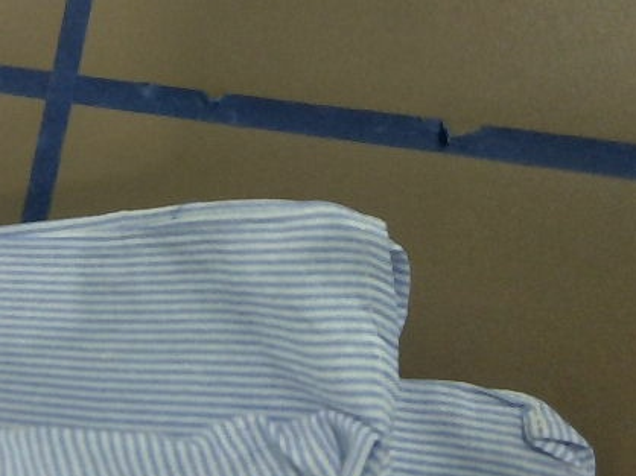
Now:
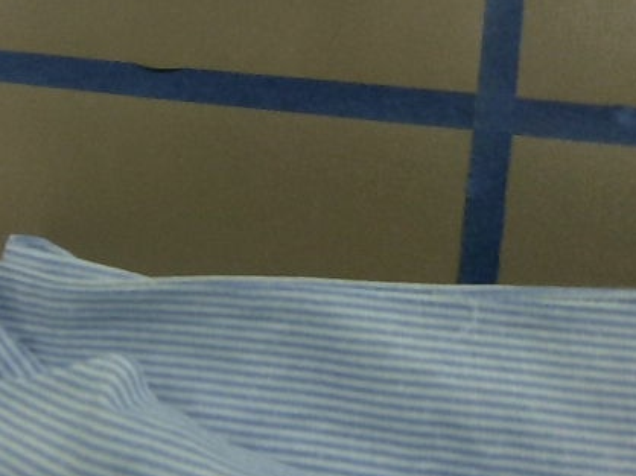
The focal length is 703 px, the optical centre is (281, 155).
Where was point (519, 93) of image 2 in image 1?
[80, 72]
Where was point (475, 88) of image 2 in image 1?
[51, 67]
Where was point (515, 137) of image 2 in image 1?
[73, 105]
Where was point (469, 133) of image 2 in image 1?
[43, 101]
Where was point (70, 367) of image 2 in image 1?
out of view
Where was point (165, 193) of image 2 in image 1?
out of view
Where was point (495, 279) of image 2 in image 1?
[46, 212]
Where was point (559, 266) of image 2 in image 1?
[88, 203]
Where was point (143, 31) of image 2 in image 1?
out of view
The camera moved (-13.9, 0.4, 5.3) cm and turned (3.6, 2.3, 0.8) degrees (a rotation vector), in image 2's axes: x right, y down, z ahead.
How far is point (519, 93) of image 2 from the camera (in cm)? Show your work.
Same point in image 1: (80, 72)
Lens distortion: small
With the camera's turn undone = (80, 72) rotated by (-3.6, -2.3, -0.8) degrees = (49, 119)
Parallax in x = 49 - 519 = -470 px
Pixels from centre = 49 - 281 = -232 px
Depth = (focal length * move right - pixels from centre * move ahead) / parallax = (703 * (-13.9) - (-232) * 5.3) / (-470) = (-9771.7 - (-1229.6)) / (-470) = -8542.1 / (-470) = 18.2 cm
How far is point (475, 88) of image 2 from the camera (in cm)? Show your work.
Same point in image 1: (51, 67)
Lens distortion: small
With the camera's turn undone = (51, 67) rotated by (-3.6, -2.3, -0.8) degrees = (20, 114)
Parallax in x = 20 - 475 = -455 px
Pixels from centre = 20 - 281 = -261 px
Depth = (focal length * move right - pixels from centre * move ahead) / parallax = (703 * (-13.9) - (-261) * 5.3) / (-455) = (-9771.7 - (-1383.3)) / (-455) = -8388.4 / (-455) = 18.4 cm
